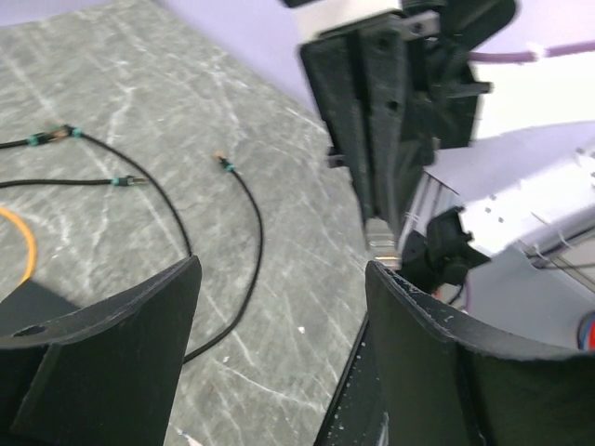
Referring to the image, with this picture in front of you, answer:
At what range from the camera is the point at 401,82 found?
0.195 meters

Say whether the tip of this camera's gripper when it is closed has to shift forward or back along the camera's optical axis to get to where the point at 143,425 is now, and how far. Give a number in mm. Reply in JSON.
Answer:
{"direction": "back", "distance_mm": 52}

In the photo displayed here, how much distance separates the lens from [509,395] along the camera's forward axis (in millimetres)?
52

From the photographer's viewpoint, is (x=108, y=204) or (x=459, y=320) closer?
(x=459, y=320)

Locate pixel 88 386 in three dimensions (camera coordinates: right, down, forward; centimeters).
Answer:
(-4.1, 3.2, 7.2)

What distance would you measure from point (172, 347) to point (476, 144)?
29.01 inches

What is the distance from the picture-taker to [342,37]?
0.199 meters

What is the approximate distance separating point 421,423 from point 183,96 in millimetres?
655

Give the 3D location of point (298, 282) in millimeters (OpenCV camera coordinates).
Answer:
(4, 80, 516)

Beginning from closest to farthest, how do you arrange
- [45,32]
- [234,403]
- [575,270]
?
[234,403] < [45,32] < [575,270]

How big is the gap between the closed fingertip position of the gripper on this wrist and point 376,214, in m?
0.080

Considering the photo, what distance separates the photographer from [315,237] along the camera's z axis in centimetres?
57.3

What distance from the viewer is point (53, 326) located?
0.080 metres

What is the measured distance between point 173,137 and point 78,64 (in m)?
0.195

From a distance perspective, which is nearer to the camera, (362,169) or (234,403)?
(362,169)

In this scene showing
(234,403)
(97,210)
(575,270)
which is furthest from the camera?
(575,270)

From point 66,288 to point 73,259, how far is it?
36mm

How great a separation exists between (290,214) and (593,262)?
2.216 ft

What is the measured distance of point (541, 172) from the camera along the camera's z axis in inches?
16.68

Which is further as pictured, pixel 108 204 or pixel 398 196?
pixel 108 204

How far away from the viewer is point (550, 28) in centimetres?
54.7

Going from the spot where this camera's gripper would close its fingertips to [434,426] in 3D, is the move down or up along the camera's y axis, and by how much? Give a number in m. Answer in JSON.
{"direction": "down", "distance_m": 0.024}

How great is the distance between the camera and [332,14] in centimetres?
20.9

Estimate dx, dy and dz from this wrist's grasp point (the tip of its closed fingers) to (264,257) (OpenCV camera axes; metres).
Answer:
(-0.039, 0.028, 0.366)

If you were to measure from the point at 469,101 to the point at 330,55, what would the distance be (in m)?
0.150

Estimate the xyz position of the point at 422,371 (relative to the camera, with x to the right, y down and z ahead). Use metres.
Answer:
(0.028, 0.033, 0.081)

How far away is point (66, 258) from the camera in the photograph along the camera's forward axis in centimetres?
41.1
